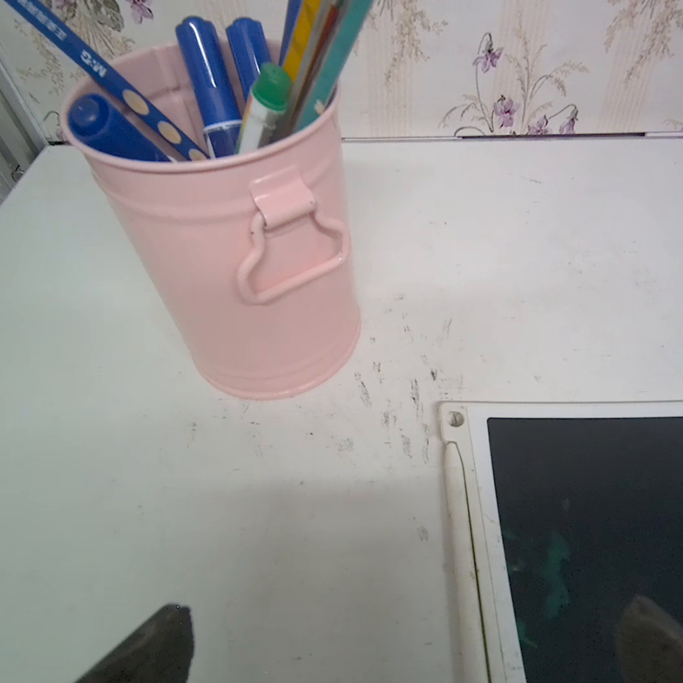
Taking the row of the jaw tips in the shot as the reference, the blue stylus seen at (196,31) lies above it.
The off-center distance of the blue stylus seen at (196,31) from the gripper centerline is 0.079 metres left.
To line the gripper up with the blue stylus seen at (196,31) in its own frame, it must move 0.122 metres up.
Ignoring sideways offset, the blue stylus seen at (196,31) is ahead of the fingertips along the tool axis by 0.137 metres.
